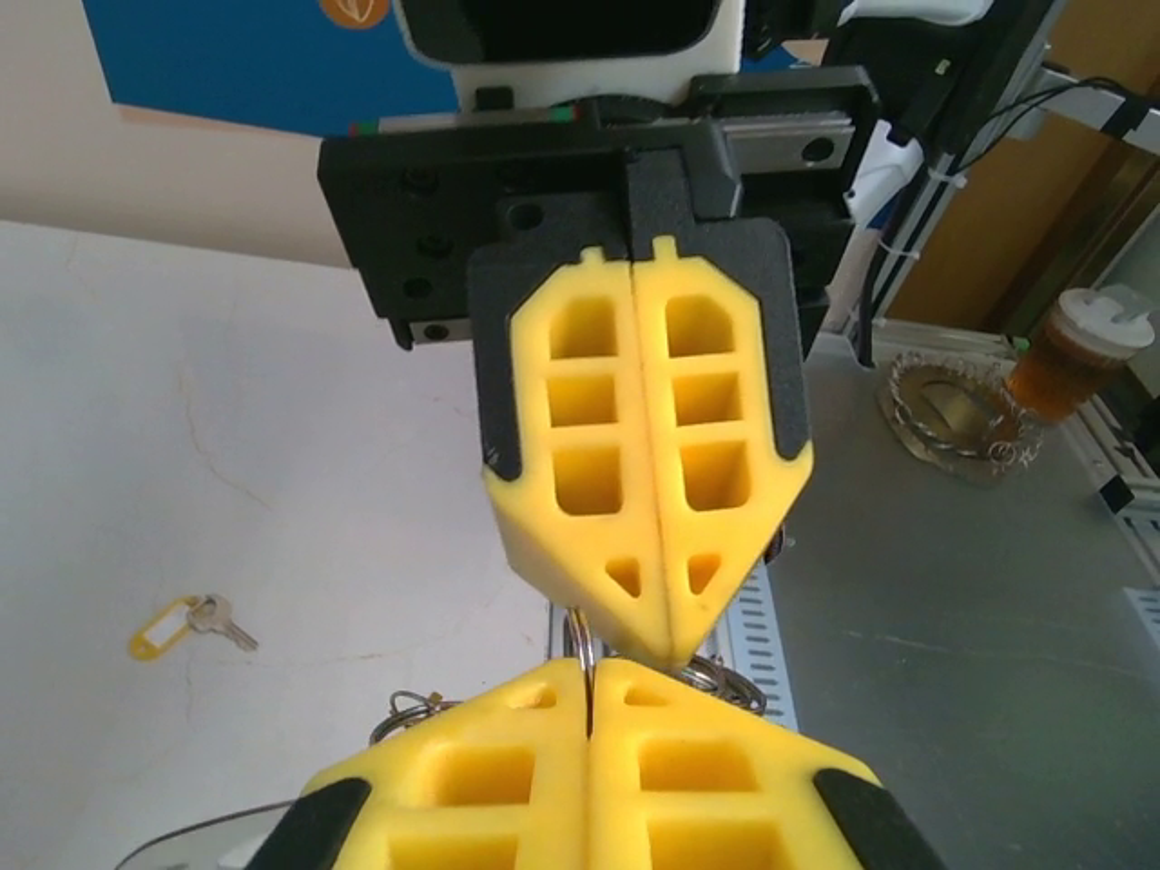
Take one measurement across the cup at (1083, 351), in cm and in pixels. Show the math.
True span ≈ 9.1 cm
Edges: (1049, 315), (1110, 381)
Span in the image = sqrt((1110 - 1049)^2 + (381 - 315)^2) = 90 px
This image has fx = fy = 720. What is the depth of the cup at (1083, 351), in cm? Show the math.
Distance = focal length * true span / span in the image = 720 * 9.1 / 90 = 72.8 cm
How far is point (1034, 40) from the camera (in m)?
0.59
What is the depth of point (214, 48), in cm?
63.1
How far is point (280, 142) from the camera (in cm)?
69.0
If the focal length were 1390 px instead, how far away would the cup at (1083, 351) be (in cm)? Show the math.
Distance = focal length * true span / span in the image = 1390 * 9.1 / 90 = 140.5 cm
